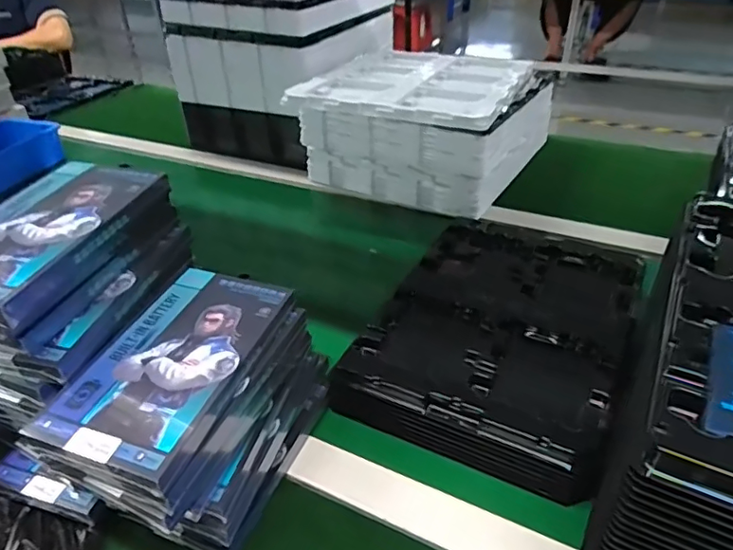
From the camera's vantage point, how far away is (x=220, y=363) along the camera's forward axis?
1.132 ft

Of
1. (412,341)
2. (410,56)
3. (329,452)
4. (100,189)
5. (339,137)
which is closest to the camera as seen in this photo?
(100,189)

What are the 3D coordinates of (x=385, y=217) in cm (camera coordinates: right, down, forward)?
(2.9, -8.8, 84.0)

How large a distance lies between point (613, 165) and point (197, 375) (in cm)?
88.6

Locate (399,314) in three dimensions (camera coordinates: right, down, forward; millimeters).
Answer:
(32, 38, 535)

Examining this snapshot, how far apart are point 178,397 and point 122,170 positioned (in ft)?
0.697

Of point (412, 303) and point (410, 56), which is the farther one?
point (410, 56)

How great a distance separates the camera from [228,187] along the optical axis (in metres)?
0.975

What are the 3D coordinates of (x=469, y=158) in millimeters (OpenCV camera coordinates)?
(132, -149, 705)

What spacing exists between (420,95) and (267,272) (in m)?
0.598

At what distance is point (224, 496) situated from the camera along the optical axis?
0.346 meters

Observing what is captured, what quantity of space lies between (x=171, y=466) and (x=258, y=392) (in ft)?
0.282

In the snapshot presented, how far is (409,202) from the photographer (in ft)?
2.599

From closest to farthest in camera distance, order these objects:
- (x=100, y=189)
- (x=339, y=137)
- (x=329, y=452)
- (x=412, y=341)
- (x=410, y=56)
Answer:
(x=100, y=189)
(x=329, y=452)
(x=412, y=341)
(x=339, y=137)
(x=410, y=56)

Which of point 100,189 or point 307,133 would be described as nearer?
point 100,189

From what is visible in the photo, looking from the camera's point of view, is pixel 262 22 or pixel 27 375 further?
pixel 262 22

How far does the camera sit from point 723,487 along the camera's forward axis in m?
0.232

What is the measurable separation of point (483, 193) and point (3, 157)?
0.771m

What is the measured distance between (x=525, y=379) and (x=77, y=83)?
1.362 metres

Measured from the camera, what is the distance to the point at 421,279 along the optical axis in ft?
1.841

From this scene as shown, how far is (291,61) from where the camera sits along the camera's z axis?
2.704 ft

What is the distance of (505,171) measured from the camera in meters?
0.797

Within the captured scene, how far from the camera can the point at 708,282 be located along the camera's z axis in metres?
0.349
